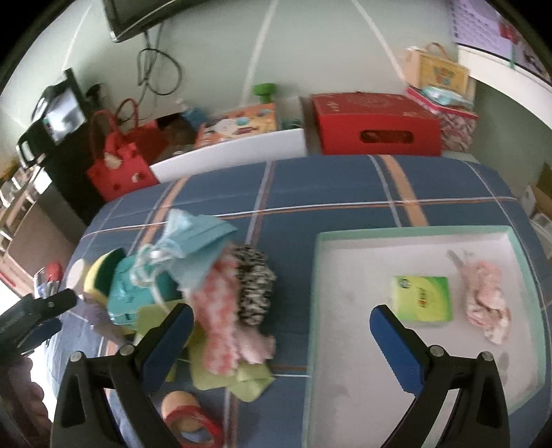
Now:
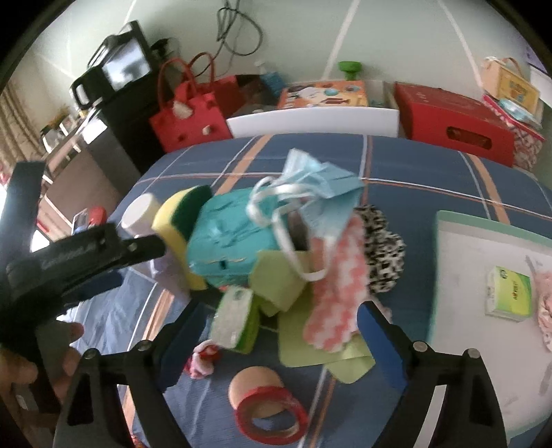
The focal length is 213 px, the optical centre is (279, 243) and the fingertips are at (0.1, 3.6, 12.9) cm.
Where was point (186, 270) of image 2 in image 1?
[111, 321]
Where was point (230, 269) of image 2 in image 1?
[132, 320]
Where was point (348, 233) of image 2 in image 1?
[216, 278]
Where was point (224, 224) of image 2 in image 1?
[126, 285]
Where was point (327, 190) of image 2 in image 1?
[179, 251]
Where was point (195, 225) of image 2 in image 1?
[111, 286]
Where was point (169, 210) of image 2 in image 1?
[92, 276]
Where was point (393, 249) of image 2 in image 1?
[257, 286]
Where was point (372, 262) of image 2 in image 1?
[242, 299]
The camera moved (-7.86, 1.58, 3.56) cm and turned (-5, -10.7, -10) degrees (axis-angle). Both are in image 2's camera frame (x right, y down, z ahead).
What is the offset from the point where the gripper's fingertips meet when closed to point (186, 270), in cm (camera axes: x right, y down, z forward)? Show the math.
In image 1: (111, 321)
Lens distortion: too large to triangulate
Depth by eye ≈ 18.6 cm
Right of the camera ≈ -8.8 cm
Down from the camera ≈ 2.5 cm
Offset = (right, down, depth) − fingertips = (-8.8, 2.5, 18.6) − (0.1, 3.6, 12.9) = (-8.9, -1.1, 5.7) cm
Between the fingers? no
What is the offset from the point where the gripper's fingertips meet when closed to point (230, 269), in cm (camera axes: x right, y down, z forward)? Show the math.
In image 1: (132, 320)
Lens distortion: too large to triangulate
Depth by eye ≈ 14.1 cm
Right of the camera = (x − centre x) × depth / focal length = (230 − 279) × 14.1 / 213 = -3.2 cm
Down from the camera = (y − centre y) × depth / focal length = (269 − 243) × 14.1 / 213 = 1.7 cm
Offset = (right, down, depth) − fingertips = (-3.2, 1.7, 14.1) − (0.1, 3.6, 12.9) = (-3.3, -1.9, 1.2) cm
Between the fingers? no
